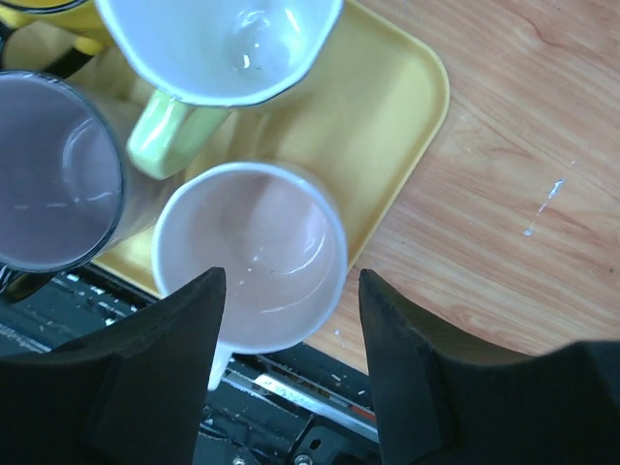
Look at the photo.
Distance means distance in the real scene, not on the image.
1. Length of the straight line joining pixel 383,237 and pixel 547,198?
4.3 in
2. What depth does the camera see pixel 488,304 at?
10.3 in
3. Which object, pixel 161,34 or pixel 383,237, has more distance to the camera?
pixel 383,237
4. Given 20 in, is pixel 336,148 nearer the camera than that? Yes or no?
yes
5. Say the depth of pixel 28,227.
7.7 in
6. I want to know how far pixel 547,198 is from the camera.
9.6 in
